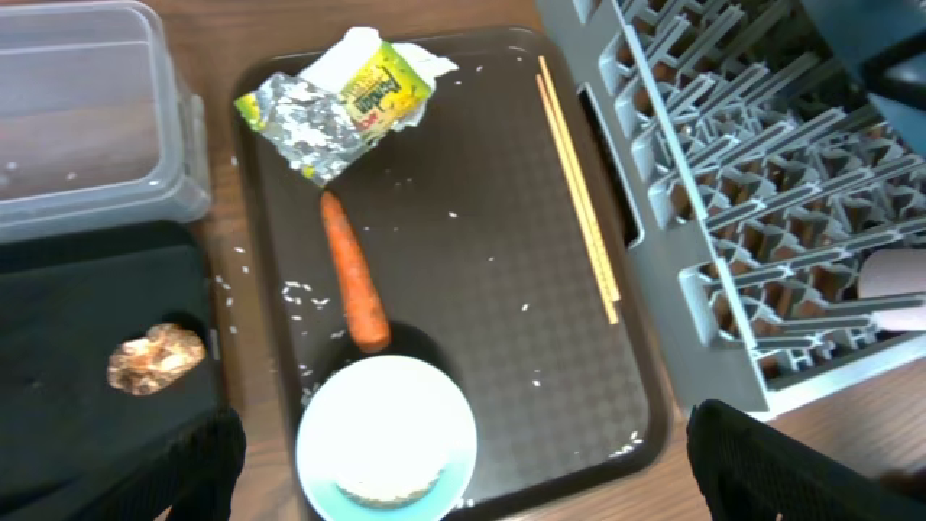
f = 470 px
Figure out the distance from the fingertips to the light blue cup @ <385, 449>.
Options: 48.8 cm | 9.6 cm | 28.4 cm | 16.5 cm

28.4 cm

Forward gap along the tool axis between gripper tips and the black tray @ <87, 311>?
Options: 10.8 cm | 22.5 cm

22.5 cm

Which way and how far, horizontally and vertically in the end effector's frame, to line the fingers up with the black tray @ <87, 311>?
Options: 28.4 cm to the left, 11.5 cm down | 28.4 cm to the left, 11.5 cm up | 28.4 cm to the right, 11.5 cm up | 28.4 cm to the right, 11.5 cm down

28.4 cm to the left, 11.5 cm down

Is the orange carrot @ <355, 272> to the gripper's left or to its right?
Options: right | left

left

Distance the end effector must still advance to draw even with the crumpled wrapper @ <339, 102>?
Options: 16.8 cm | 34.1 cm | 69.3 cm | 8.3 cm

34.1 cm

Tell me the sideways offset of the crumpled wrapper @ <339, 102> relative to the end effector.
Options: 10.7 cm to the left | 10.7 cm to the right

10.7 cm to the left

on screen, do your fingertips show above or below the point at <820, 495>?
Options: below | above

above

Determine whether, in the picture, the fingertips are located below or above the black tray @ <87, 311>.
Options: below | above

below

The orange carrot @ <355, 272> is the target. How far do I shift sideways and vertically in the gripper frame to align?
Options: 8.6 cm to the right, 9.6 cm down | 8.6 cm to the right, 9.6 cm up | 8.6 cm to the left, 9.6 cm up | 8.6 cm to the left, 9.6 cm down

8.6 cm to the left, 9.6 cm down

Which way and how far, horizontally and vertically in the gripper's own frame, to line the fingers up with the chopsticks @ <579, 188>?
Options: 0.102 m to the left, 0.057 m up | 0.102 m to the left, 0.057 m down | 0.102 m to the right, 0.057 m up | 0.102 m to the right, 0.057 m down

0.102 m to the right, 0.057 m down

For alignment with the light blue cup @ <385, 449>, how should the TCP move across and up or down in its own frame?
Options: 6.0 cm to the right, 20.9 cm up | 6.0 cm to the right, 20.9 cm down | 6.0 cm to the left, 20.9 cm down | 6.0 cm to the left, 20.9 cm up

6.0 cm to the left, 20.9 cm down

